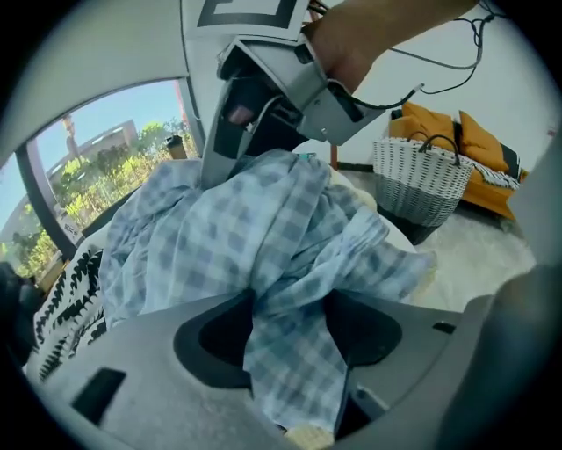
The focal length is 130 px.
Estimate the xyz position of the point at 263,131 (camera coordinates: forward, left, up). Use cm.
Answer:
(12.2, 2.2, 9.8)

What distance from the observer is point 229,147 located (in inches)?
3.25

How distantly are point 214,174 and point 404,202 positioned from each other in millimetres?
616

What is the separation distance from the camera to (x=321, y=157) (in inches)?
51.64

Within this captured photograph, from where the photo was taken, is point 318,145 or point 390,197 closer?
point 390,197

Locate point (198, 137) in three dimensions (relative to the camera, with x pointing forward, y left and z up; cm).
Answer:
(62.5, 51.0, 51.4)

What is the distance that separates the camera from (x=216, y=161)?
90 millimetres

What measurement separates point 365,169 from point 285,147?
1.465 metres

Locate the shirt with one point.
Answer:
(262, 220)

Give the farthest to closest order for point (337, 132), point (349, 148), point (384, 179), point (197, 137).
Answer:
point (349, 148) → point (197, 137) → point (384, 179) → point (337, 132)

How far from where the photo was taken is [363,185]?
3.426 ft

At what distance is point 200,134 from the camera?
613 mm

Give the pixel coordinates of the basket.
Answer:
(421,190)

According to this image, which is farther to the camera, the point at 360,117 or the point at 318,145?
the point at 318,145

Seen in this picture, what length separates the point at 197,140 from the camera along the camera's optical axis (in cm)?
63.8

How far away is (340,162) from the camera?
130.4 centimetres

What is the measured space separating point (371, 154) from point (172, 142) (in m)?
1.577

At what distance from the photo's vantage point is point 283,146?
14.1 cm

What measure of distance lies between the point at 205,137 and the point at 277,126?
0.804 metres

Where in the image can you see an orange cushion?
(479, 140)
